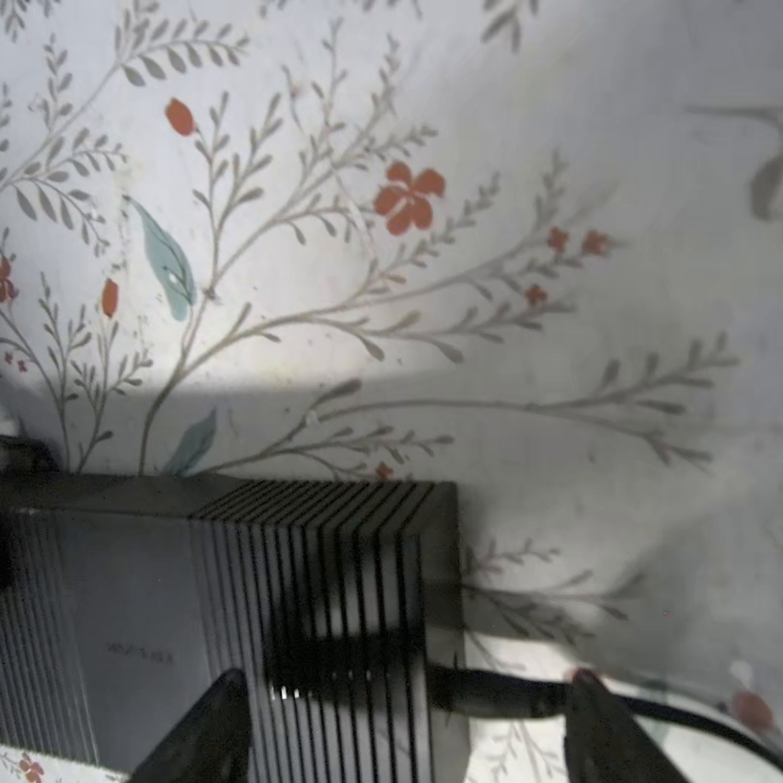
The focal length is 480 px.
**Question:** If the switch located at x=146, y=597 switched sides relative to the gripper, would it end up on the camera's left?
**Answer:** no

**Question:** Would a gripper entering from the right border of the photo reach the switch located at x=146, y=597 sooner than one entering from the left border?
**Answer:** no

